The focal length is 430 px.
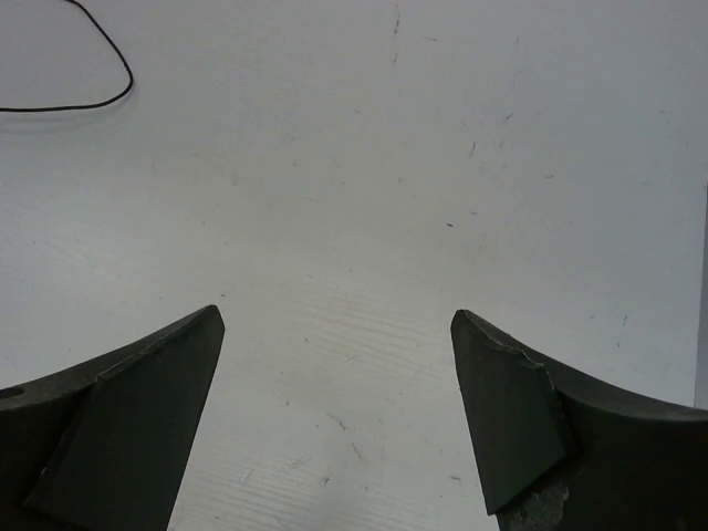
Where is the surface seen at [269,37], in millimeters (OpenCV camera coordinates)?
(-72, -200, 366)

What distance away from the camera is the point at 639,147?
0.345m

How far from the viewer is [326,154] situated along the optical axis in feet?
1.106

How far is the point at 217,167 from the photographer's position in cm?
33.2

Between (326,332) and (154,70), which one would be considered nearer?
(326,332)

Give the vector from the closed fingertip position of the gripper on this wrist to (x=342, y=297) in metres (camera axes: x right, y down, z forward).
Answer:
(-0.002, 0.001, 0.157)

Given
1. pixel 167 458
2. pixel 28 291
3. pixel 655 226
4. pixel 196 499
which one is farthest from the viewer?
pixel 655 226

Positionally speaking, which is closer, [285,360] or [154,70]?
[285,360]

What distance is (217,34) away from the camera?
1.199 feet

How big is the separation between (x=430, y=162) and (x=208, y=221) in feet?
0.575

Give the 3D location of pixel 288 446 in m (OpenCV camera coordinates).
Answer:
(-0.043, 0.113, 0.279)

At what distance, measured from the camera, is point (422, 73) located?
35.9 cm

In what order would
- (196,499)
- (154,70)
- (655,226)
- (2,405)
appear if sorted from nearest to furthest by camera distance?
1. (2,405)
2. (196,499)
3. (655,226)
4. (154,70)

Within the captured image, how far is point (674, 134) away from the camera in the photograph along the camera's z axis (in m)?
0.349

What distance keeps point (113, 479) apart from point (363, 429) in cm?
21.5

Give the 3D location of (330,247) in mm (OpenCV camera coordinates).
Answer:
(-18, -18, 316)

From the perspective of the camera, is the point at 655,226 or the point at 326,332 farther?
the point at 655,226

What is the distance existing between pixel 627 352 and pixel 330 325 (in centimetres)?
20.9

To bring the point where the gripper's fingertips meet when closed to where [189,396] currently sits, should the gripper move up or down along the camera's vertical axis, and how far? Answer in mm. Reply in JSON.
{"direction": "down", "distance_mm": 18}

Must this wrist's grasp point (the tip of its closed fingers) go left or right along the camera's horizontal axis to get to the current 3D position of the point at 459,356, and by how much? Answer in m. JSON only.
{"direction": "right", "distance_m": 0.041}

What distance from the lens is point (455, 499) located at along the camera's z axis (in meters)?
0.272

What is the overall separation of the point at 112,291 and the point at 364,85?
0.821ft

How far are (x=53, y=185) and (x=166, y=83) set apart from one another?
11.9 cm

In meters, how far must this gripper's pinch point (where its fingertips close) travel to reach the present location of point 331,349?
0.152

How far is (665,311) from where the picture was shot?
1.013 ft

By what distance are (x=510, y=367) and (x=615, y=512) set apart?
3.7 cm

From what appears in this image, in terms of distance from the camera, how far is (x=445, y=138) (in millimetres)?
343
